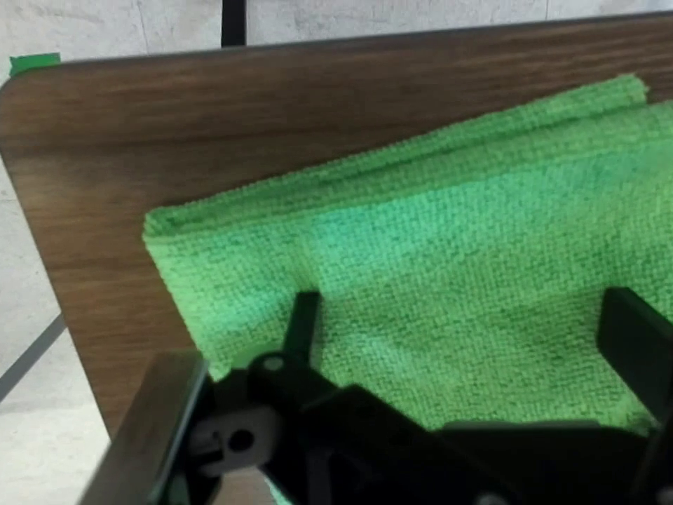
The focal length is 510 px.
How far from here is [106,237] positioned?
15.6cm

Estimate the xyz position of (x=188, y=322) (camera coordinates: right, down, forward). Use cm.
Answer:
(-4.3, 2.1, 15.6)

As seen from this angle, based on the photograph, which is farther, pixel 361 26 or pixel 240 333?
pixel 361 26

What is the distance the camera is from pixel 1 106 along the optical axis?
14.2 cm

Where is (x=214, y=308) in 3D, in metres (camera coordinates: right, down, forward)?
(-0.035, 0.016, 0.154)

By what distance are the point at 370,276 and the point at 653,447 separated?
0.291 ft

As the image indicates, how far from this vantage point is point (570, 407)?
0.16 m

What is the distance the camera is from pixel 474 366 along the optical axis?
0.531 ft

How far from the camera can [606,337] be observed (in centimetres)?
15.0

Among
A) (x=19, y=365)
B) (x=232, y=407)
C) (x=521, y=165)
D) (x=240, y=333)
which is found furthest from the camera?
(x=19, y=365)

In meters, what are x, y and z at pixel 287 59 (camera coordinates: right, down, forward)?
(-0.013, -0.051, 0.138)

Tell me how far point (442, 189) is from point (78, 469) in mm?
1226

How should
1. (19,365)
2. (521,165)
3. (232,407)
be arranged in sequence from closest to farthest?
(232,407), (521,165), (19,365)

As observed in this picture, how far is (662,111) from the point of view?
130mm

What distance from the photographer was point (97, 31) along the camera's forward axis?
2.502 feet

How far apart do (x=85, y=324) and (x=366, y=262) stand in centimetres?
9.1

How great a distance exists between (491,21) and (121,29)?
21.13 inches

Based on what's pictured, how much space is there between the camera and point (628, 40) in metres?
0.14

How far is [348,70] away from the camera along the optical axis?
0.455 feet

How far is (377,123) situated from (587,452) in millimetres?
97

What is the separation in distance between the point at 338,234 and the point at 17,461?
48.60 inches

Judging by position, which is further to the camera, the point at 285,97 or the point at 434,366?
the point at 434,366
